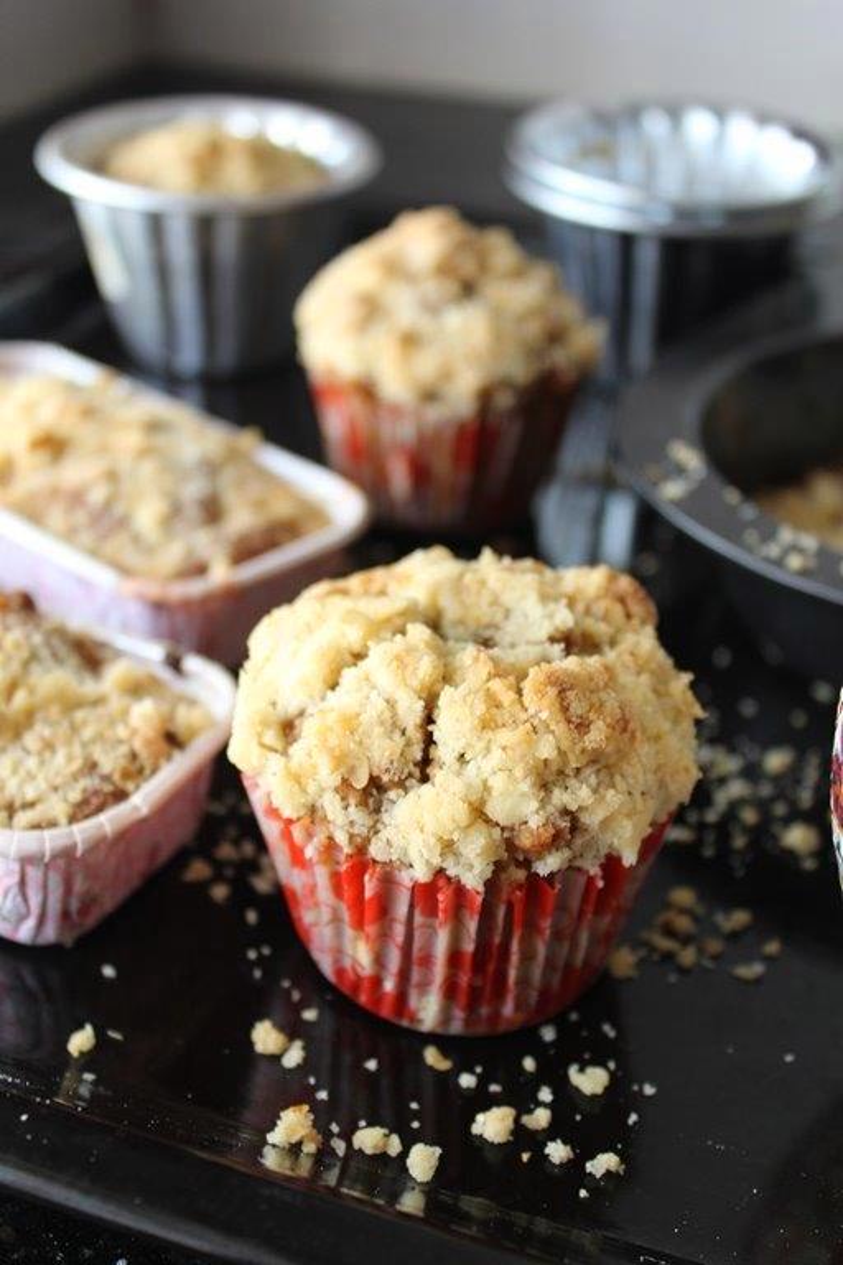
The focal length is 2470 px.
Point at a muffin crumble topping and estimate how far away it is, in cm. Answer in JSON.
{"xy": [209, 162], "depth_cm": 58.2}
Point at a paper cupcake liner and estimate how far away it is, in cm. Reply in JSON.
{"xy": [448, 931], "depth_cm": 40.2}
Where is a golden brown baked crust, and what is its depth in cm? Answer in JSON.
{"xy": [468, 714], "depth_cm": 39.3}
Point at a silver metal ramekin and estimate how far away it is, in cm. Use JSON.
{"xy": [206, 241], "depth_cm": 57.3}
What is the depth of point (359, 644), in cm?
40.6
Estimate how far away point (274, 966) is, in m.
0.432
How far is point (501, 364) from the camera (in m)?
0.513
